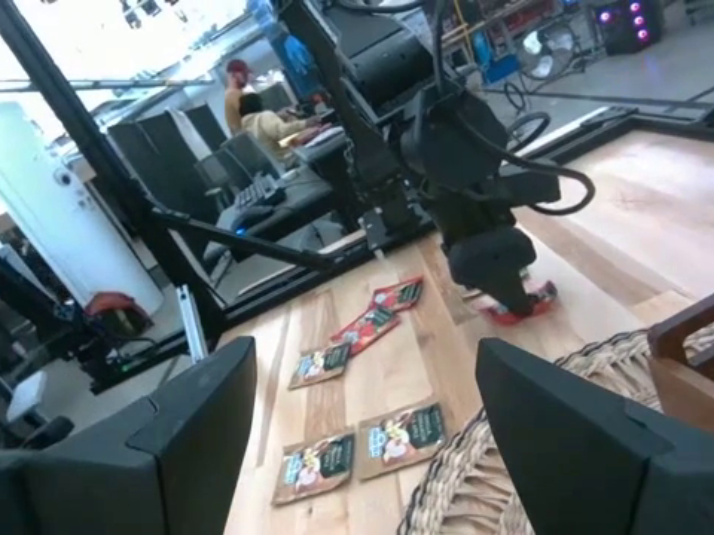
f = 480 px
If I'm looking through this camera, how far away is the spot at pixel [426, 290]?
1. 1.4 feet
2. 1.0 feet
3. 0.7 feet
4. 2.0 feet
4. 2.0 feet
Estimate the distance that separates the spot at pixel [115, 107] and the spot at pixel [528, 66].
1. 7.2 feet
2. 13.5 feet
2. 13.5 feet
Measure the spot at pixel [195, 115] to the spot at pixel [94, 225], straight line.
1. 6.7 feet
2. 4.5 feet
2. 4.5 feet
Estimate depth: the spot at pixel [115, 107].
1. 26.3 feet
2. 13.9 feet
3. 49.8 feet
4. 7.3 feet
2. 13.9 feet
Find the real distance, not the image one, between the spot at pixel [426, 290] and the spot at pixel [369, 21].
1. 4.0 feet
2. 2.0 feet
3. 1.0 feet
3. 1.0 feet
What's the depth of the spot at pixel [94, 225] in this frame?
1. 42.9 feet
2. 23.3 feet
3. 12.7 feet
3. 12.7 feet
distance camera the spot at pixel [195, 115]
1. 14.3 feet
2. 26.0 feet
1. 14.3 feet
